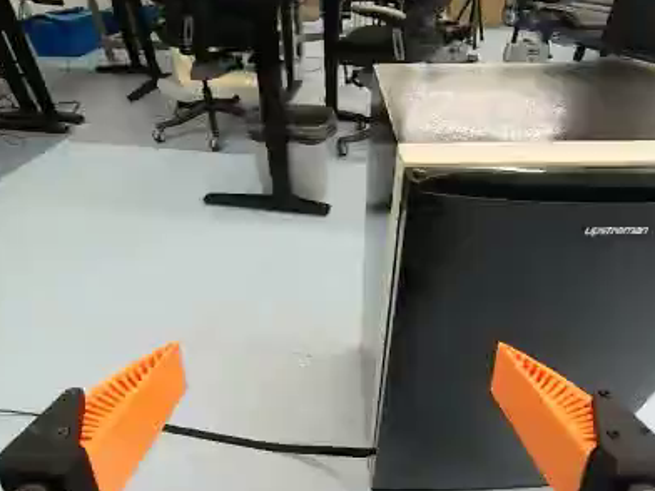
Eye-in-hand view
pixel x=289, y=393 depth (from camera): 4 ft
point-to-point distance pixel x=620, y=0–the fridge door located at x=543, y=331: 14 ft
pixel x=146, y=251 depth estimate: 5 ft
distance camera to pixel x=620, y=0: 11 ft
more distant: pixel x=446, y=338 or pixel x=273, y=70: pixel x=273, y=70
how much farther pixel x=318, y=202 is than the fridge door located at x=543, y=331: 4 ft
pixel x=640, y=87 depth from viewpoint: 2 ft
